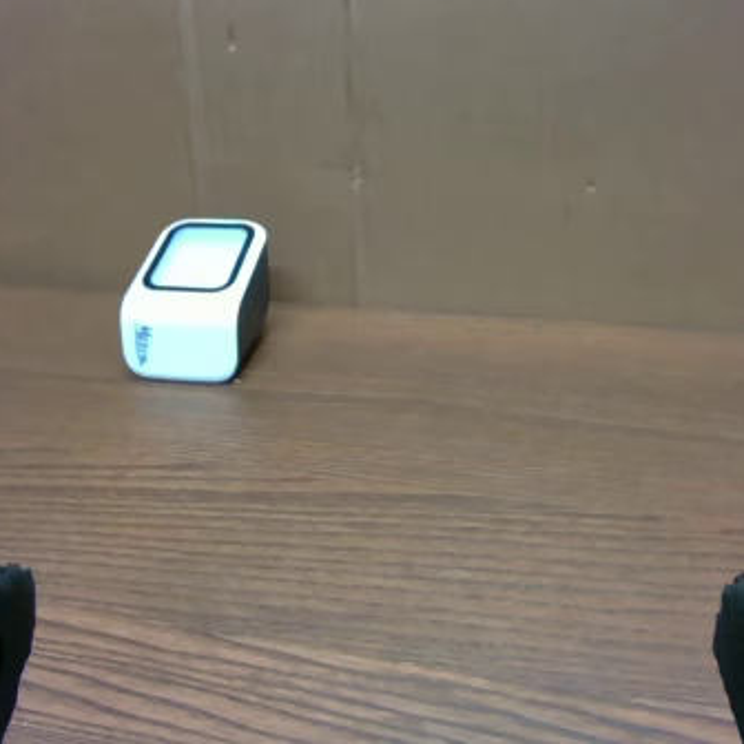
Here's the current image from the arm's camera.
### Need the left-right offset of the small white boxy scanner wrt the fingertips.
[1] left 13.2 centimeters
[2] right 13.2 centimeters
[1]

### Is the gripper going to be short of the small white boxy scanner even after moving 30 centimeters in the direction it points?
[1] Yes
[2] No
[1]

